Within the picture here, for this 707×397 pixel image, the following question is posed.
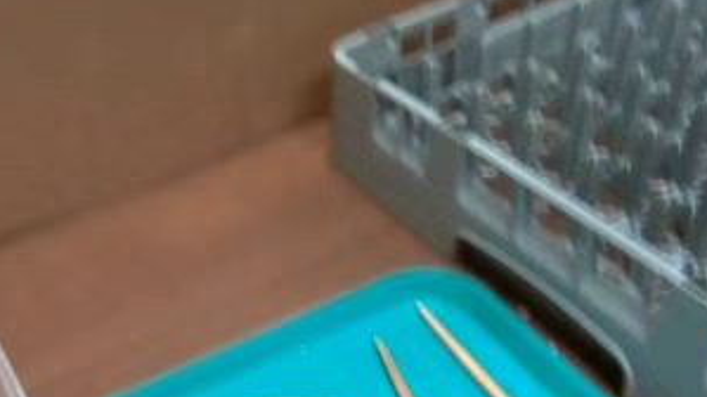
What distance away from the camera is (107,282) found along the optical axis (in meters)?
0.568

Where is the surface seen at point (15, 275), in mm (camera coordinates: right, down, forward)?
(-268, 61, 574)

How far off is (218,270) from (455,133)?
0.200 meters

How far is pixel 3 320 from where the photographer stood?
1.765ft

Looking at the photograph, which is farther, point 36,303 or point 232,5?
point 232,5

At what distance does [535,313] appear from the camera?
527 millimetres

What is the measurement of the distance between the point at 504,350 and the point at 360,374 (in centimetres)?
9.3

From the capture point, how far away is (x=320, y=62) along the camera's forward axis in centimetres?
69.7

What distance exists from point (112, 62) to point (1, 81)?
0.284ft

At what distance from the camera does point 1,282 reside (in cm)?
56.7

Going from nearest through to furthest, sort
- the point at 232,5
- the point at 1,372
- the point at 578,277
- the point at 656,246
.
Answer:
the point at 1,372
the point at 578,277
the point at 656,246
the point at 232,5

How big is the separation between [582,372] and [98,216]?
390 millimetres

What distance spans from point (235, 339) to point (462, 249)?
0.173 metres

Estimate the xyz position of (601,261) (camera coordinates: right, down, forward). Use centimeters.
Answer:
(14.3, 3.8, 48.6)

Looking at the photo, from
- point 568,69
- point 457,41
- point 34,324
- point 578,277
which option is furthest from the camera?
point 568,69

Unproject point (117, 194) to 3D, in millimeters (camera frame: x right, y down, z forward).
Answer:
(-205, -3, 643)

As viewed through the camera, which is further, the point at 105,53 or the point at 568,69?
the point at 568,69

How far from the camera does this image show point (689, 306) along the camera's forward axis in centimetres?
43.1

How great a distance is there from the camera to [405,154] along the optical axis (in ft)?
1.939

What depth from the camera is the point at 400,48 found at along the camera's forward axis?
2.189ft

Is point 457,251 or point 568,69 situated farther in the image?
point 568,69

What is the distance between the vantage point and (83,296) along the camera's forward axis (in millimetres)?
556

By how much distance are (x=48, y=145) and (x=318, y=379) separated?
284 mm
